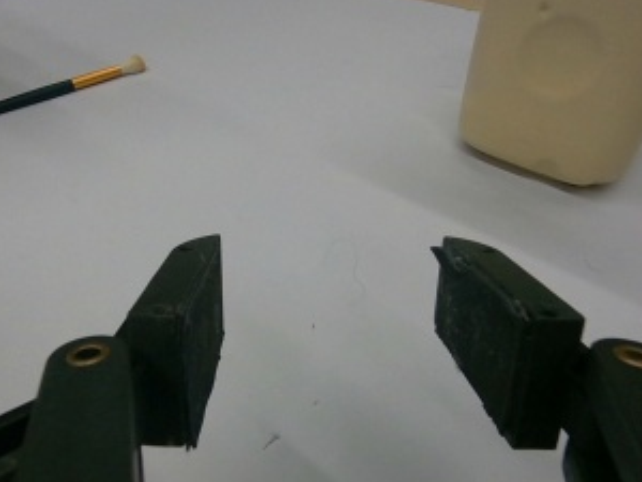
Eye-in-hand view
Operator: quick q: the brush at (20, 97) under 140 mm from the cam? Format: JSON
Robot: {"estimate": false}
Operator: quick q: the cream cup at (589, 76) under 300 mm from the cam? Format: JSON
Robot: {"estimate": true}
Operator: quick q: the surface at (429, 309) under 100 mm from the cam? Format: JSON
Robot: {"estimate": false}
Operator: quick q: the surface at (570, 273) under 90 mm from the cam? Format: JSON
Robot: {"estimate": false}
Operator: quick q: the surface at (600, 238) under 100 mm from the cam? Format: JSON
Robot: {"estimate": false}
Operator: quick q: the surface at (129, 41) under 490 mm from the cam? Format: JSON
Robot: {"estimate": true}
